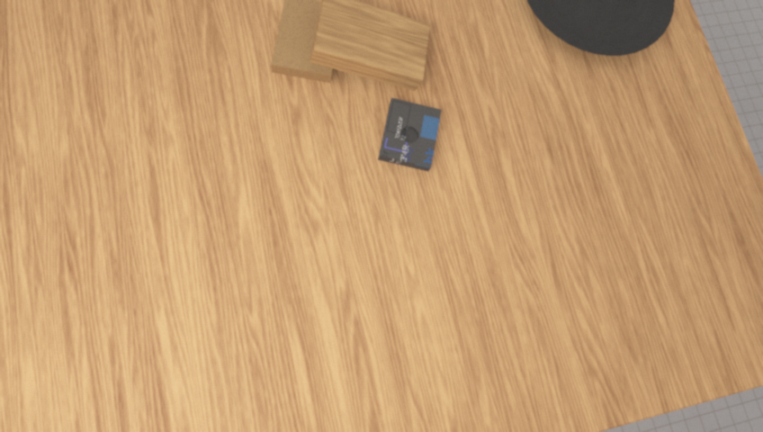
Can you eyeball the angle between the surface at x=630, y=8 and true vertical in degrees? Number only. 89
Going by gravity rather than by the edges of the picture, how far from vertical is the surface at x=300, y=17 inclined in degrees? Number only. 90
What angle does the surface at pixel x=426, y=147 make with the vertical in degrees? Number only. 90
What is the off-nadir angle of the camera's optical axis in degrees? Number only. 17
